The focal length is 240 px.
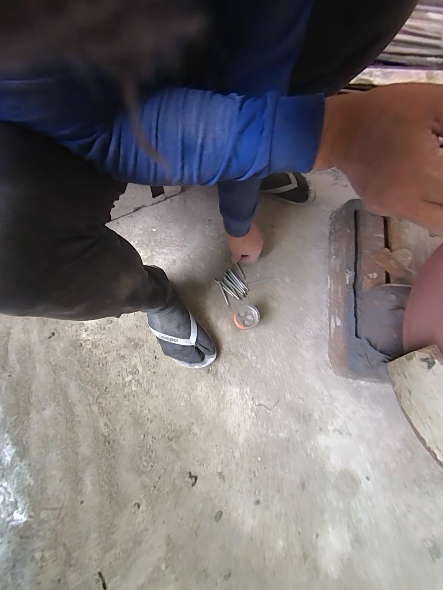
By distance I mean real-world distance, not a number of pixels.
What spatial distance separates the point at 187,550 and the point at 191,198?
33.51 inches

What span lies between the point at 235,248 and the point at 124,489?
59.3 centimetres

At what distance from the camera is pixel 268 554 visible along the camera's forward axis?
0.506 metres

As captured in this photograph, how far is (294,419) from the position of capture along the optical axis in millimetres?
568

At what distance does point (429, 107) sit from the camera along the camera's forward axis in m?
0.156

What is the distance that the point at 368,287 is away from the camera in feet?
1.844

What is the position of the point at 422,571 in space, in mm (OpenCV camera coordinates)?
(427, 589, 508)

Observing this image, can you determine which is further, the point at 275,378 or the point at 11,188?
the point at 275,378

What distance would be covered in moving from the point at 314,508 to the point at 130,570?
406 millimetres

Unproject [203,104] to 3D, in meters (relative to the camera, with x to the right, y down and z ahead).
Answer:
(-0.016, -0.170, 0.213)

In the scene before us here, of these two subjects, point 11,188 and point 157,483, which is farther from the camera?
point 157,483

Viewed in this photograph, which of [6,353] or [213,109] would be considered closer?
[213,109]

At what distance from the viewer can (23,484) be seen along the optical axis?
1.735 feet

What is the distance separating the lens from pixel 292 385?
0.586 meters

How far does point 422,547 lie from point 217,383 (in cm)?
55.8

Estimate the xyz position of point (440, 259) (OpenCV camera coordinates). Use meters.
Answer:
(0.330, -0.053, 0.360)

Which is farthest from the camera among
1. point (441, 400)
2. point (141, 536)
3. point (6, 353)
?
point (6, 353)

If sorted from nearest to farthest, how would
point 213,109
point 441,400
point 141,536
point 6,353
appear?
point 213,109 < point 441,400 < point 141,536 < point 6,353

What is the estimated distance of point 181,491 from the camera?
53.1cm

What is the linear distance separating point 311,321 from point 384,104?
508 millimetres

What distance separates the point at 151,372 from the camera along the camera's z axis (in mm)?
590

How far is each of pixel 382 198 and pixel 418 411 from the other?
0.321m

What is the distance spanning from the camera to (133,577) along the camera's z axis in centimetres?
49.4
